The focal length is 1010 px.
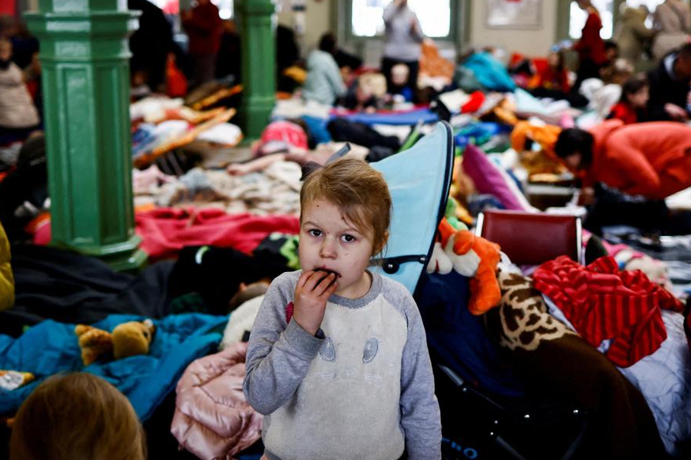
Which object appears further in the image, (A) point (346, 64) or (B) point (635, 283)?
(A) point (346, 64)

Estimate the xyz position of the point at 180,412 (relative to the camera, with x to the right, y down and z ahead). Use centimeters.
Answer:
(-40, 45, 248)

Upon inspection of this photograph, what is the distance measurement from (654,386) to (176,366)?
1223 mm

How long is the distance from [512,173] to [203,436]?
333 centimetres

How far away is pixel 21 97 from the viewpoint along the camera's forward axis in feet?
25.3

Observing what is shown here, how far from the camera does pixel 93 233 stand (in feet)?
12.8

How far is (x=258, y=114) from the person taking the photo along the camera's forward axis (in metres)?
7.82

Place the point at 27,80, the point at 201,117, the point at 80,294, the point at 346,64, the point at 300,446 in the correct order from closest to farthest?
the point at 300,446
the point at 80,294
the point at 201,117
the point at 27,80
the point at 346,64

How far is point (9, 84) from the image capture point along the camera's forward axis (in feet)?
25.2

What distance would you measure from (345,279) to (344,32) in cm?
1132

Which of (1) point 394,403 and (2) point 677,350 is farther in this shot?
(2) point 677,350

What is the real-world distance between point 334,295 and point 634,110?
5389mm

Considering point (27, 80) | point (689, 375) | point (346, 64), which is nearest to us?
point (689, 375)

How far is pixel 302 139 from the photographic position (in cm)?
646

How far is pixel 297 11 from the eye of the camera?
40.7 feet

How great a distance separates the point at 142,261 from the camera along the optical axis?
4.05m

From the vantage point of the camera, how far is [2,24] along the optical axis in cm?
798

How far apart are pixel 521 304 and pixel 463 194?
81.8 inches

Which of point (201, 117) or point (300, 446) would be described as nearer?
point (300, 446)

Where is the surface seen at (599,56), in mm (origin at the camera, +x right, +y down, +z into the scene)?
(2586, -1766, 10363)

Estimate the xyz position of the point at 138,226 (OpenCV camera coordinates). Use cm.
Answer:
(-91, -2, 445)

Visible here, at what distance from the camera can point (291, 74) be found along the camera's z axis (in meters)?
10.2

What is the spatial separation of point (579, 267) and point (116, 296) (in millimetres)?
1685
